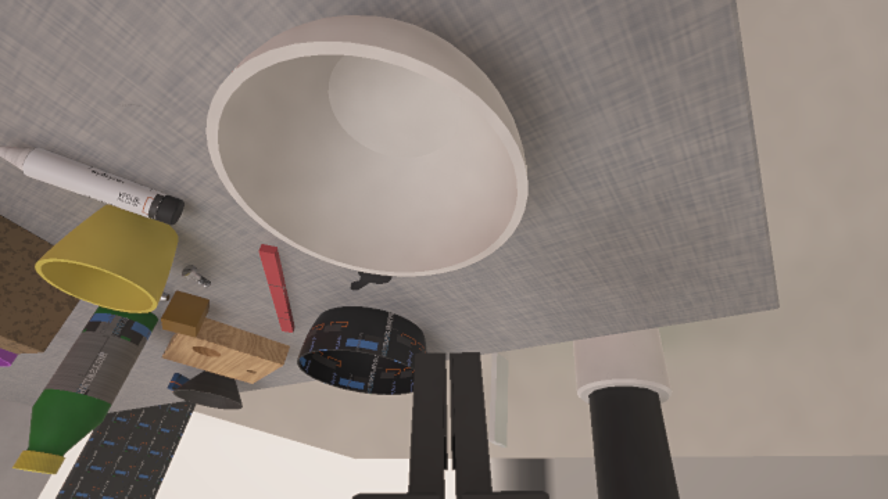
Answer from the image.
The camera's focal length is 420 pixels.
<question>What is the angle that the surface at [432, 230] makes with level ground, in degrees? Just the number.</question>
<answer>71</answer>
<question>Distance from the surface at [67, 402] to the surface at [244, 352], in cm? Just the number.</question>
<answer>14.0</answer>
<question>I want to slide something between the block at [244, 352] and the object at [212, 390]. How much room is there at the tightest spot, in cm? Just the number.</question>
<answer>4.1</answer>
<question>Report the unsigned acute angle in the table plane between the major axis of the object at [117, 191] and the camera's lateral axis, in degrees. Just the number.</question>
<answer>29</answer>
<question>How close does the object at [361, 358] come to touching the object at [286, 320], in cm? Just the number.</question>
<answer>2.1</answer>
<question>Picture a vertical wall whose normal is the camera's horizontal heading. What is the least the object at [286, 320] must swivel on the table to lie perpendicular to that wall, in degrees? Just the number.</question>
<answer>7</answer>
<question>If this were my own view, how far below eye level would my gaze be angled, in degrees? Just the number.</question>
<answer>35</answer>
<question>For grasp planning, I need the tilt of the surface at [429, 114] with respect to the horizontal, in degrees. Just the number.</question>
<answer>0</answer>
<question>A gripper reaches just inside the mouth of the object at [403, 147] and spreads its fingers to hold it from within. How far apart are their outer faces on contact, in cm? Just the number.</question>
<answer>11.1</answer>
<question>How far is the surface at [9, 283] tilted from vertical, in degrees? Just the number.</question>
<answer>0</answer>
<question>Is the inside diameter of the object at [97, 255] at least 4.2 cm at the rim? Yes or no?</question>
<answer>yes</answer>
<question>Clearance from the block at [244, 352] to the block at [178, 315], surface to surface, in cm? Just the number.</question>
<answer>1.7</answer>
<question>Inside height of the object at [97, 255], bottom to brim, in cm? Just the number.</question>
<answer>4.5</answer>
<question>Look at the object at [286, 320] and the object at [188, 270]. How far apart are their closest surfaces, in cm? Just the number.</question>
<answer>5.0</answer>
